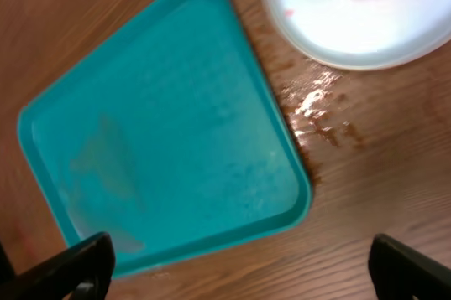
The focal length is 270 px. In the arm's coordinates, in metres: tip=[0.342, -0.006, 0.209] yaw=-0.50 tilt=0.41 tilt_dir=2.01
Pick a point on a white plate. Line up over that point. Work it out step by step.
White plate: pixel (361, 34)
Where the gripper would land: (308, 145)
Gap right in the picture ~ 0.045 m
Gap up in the picture ~ 0.110 m
Picture right, in the arm's axes = (cos(yaw), sin(yaw)) = (cos(-0.50), sin(-0.50)) = (0.878, -0.479)
Picture up, in the arm's axes = (-sin(yaw), cos(yaw)) = (0.479, 0.878)
Move = gap right * picture right + gap up * picture up = 0.045 * (0.878, -0.479) + 0.110 * (0.479, 0.878) = (0.092, 0.075) m
Goal = tip + move = (0.342, -0.006) + (0.092, 0.075) = (0.434, 0.069) m
Distance to move = sqrt(0.092**2 + 0.075**2) = 0.119 m
Lined up already (within 0.02 m)? 0.119 >= 0.02, so no
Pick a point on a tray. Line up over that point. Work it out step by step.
Tray: pixel (159, 149)
Where the gripper would land: (308, 145)
Gap right in the picture ~ -0.193 m
Gap up in the picture ~ -0.019 m
Picture right, in the arm's axes = (cos(yaw), sin(yaw)) = (cos(-0.50), sin(-0.50)) = (0.878, -0.479)
Picture up, in the arm's axes = (-sin(yaw), cos(yaw)) = (0.479, 0.878)
Move = gap right * picture right + gap up * picture up = -0.193 * (0.878, -0.479) + (-0.019) * (0.479, 0.878) = (-0.179, 0.076) m
Goal = tip + move = (0.342, -0.006) + (-0.179, 0.076) = (0.163, 0.070) m
Distance to move = sqrt((-0.179)**2 + 0.076**2) = 0.194 m
Lined up already (within 0.02 m)? 0.194 >= 0.02, so no
